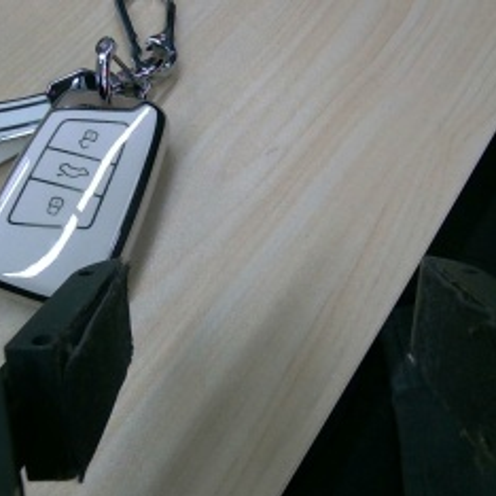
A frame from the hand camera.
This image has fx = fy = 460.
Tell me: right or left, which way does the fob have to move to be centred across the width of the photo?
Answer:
right
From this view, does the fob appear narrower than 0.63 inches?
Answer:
no
